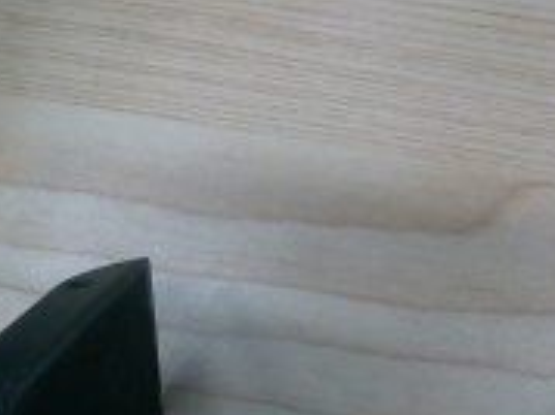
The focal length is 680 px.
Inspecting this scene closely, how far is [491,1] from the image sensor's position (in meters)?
0.140

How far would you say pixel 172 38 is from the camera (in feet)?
0.469

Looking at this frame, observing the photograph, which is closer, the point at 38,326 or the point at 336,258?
the point at 38,326

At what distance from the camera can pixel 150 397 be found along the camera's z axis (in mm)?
94

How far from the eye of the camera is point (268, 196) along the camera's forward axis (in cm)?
12.0

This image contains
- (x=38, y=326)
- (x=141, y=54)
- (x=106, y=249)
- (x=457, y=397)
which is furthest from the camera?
(x=141, y=54)

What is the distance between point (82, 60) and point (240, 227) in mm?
52

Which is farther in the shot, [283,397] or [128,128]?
[128,128]

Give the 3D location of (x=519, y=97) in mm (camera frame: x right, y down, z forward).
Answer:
(46, -21, 126)

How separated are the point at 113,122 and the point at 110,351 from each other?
64mm

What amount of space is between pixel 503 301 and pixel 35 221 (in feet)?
0.265

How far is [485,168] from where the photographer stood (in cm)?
11.8

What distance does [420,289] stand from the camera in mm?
107

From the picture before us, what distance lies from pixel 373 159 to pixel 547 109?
3.5cm

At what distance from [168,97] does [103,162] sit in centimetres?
1.8

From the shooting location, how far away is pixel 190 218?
0.390 ft

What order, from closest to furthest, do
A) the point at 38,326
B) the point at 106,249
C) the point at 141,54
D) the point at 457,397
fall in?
1. the point at 38,326
2. the point at 457,397
3. the point at 106,249
4. the point at 141,54

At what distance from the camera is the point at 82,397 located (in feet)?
0.236

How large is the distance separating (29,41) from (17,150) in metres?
0.028

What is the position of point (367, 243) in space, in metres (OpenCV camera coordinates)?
(0.015, 0.006, 0.112)

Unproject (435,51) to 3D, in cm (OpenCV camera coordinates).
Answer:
(3.2, -3.1, 13.4)

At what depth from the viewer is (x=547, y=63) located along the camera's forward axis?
0.130 meters

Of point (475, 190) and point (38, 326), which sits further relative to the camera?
point (475, 190)
